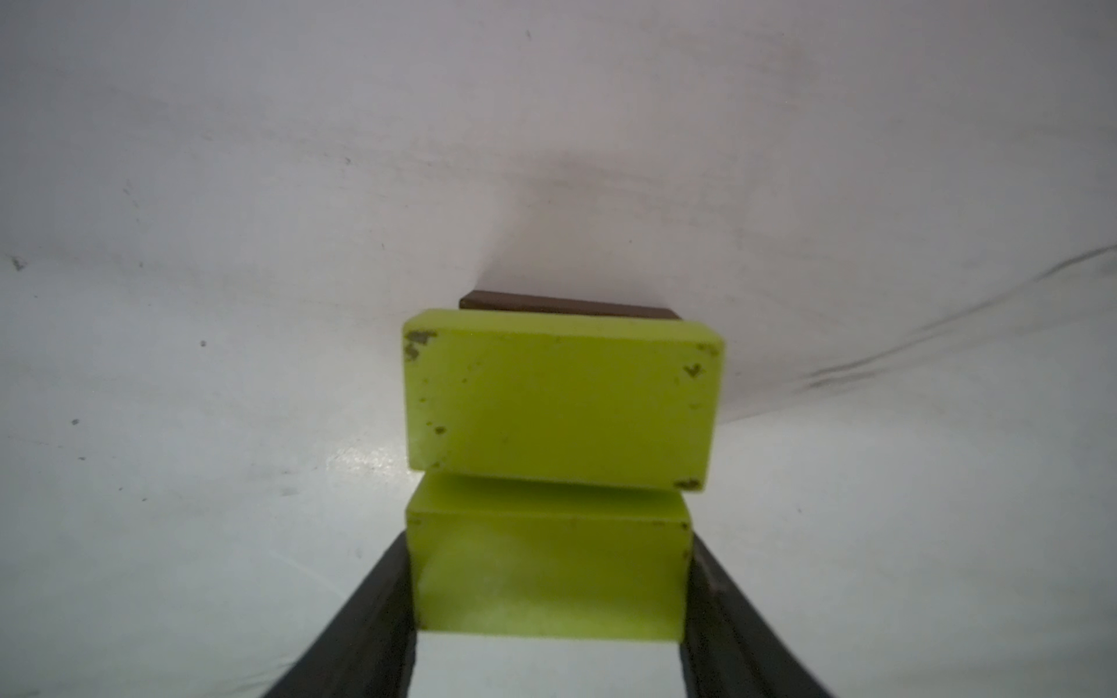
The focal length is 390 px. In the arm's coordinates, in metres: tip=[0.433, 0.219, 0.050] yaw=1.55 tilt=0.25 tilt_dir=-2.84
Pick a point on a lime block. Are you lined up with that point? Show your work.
Lime block: at (547, 574)
Spot straight below the gripper: (540, 554)
Offset right in the picture ≈ 0.003 m
Offset up in the picture ≈ 0.004 m
Picture right, in the arm's axes = (cos(yaw), sin(yaw)) = (cos(1.55), sin(1.55)) = (0.021, 1.000)
Picture up, in the arm's axes = (-sin(yaw), cos(yaw)) = (-1.000, 0.021)
Move = offset right × picture right + offset up × picture up = 0.003 × (0.021, 1.000) + 0.004 × (-1.000, 0.021) = (-0.004, 0.003) m
New position = tip + move = (0.433, 0.219) + (-0.004, 0.003) = (0.429, 0.222) m
Length of the move = √((-0.004)² + 0.003²) = 0.005 m
Lined up (within 0.02 m)? 0.005 < 0.02, so yes
